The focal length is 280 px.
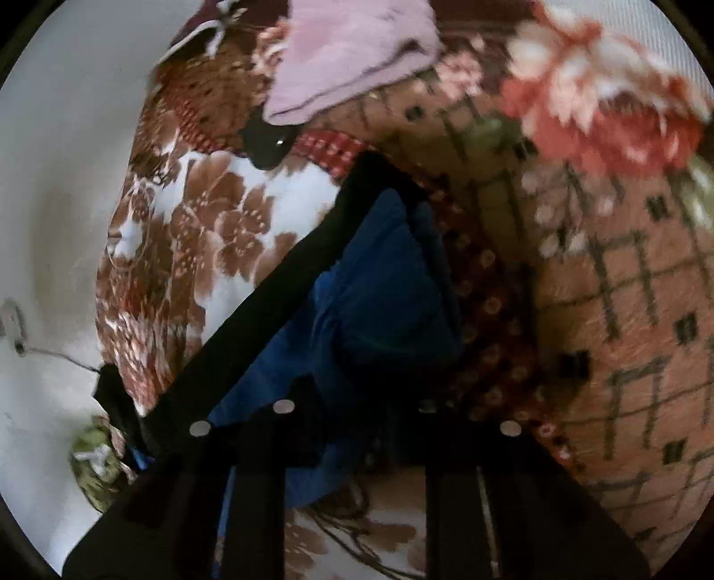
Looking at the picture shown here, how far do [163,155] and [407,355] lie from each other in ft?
1.702

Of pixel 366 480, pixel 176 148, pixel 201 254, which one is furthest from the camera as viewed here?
pixel 176 148

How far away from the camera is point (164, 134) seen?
0.340 metres

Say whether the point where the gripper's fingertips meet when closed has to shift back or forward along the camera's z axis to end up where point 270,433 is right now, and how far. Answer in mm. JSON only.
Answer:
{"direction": "back", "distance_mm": 60}

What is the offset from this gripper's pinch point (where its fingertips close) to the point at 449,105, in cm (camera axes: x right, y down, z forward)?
(5.6, -14.8, 0.5)

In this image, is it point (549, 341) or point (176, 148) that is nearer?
point (549, 341)

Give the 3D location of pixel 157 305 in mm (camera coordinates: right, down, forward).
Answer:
(-334, 30, 366)

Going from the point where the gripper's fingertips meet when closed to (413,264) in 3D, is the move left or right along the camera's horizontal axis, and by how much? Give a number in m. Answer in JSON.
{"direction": "right", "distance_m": 0.020}

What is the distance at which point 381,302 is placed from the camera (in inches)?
4.06

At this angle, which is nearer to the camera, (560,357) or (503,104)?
(560,357)

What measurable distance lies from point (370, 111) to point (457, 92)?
2.53 inches

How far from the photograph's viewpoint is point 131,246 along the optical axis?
16.37 inches

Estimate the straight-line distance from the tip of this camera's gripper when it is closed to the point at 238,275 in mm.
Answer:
155

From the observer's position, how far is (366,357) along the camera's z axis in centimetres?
10.5

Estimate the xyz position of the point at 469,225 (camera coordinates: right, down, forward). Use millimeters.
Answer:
(54, -30, 120)

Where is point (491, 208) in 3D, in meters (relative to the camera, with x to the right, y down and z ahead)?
(0.064, -0.038, 0.115)

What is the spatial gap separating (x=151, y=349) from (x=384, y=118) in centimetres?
51.0

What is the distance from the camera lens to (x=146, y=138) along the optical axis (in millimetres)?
351

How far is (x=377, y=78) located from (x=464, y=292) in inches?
6.41

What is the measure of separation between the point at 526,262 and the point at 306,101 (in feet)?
0.673

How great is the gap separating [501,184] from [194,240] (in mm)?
323

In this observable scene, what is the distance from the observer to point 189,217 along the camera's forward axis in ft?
0.994

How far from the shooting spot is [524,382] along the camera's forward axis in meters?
0.090

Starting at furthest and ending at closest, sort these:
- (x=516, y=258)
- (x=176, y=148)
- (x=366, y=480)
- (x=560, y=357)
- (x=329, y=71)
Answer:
(x=176, y=148) > (x=329, y=71) > (x=366, y=480) > (x=516, y=258) > (x=560, y=357)

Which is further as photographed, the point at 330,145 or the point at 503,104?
the point at 330,145

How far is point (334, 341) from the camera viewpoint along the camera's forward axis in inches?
4.23

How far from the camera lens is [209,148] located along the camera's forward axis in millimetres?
282
